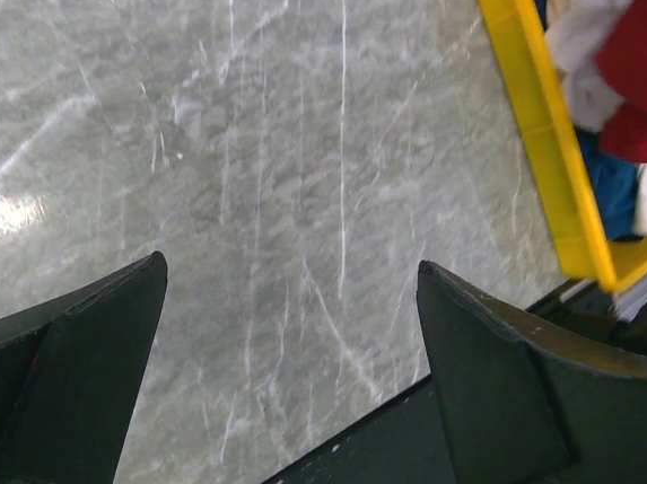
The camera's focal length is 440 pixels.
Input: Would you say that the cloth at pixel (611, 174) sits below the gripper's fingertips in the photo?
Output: no
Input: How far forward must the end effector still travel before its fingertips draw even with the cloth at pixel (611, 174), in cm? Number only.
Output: 23.8
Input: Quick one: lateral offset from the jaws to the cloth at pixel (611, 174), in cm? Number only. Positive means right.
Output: 31.1
